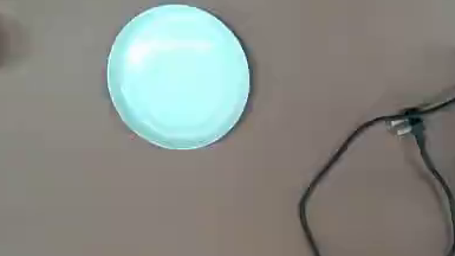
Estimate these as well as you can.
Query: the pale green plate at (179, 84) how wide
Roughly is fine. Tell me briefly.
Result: Best guess: 19 centimeters.
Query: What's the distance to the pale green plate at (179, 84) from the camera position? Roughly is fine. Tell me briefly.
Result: 61 centimeters, roughly.
